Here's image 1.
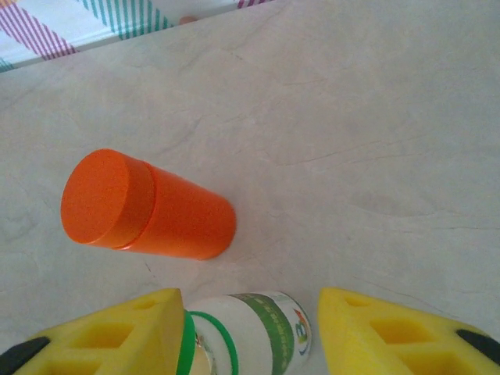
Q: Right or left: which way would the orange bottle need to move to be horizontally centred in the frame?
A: Right
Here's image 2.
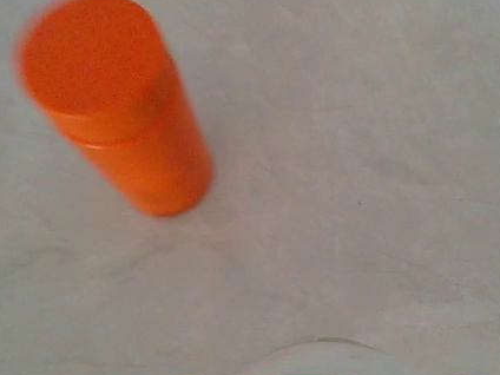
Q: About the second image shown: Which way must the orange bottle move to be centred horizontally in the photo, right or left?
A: Right
